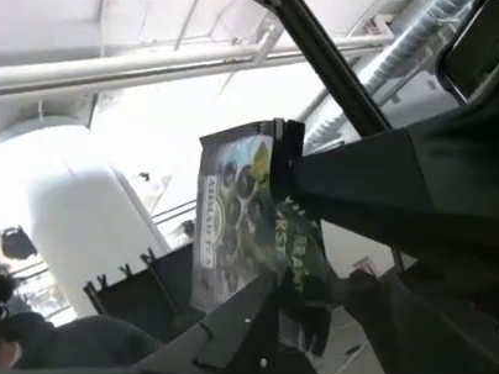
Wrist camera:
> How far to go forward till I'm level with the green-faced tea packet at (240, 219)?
0.017 meters from the fingertips.
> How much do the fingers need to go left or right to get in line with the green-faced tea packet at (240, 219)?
From here, 0.029 meters to the left.
